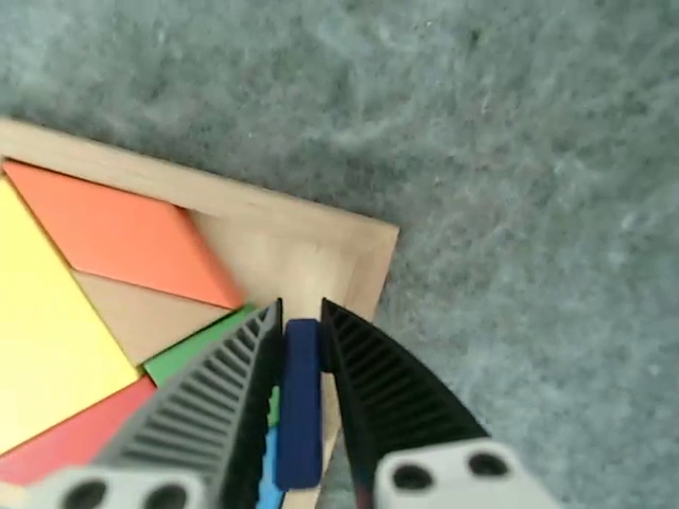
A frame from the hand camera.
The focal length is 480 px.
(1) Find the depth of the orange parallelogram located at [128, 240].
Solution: Around 13.1 centimeters.
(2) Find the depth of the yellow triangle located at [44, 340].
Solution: Around 13.7 centimeters.
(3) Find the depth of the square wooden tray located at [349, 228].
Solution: Around 12.9 centimeters.
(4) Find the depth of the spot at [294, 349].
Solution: Around 11.6 centimeters.
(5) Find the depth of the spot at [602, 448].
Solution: Around 14.7 centimeters.
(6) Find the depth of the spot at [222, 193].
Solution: Around 12.8 centimeters.
